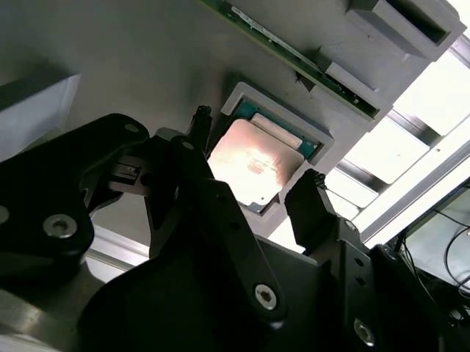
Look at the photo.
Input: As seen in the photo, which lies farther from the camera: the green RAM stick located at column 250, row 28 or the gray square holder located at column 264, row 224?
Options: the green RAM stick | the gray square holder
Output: the gray square holder
